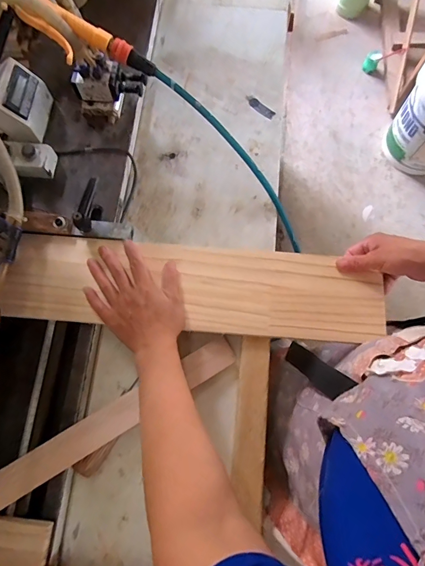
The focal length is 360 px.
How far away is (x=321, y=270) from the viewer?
0.506 m

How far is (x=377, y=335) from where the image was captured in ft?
1.577

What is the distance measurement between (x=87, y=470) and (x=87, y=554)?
0.099m

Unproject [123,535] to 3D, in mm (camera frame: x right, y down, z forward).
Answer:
(-111, 314, 449)

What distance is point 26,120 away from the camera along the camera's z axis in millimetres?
530

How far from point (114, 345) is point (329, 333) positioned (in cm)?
30.2

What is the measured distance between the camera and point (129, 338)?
0.459 metres

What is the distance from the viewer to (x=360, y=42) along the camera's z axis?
169.4 cm

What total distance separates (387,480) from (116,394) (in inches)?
14.87

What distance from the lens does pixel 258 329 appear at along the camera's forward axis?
1.598 feet

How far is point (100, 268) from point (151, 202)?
0.483ft

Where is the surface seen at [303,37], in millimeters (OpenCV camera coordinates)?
(409, -1105, 1623)

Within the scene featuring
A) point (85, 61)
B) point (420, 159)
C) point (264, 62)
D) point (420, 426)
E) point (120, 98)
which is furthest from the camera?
point (420, 159)

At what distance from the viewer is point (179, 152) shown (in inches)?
23.42

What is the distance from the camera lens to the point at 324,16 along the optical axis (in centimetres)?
166.3

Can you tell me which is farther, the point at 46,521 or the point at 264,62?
the point at 264,62

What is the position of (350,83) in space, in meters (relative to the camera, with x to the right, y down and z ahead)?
(0.614, -0.891, 1.614)

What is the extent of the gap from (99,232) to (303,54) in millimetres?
1553

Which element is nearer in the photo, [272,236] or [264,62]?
[272,236]

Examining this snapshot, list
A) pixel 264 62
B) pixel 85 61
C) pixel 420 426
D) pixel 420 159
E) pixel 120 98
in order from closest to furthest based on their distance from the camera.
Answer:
pixel 420 426
pixel 85 61
pixel 120 98
pixel 264 62
pixel 420 159

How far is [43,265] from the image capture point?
0.507 m

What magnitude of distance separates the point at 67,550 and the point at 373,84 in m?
1.930

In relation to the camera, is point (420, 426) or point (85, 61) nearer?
point (420, 426)
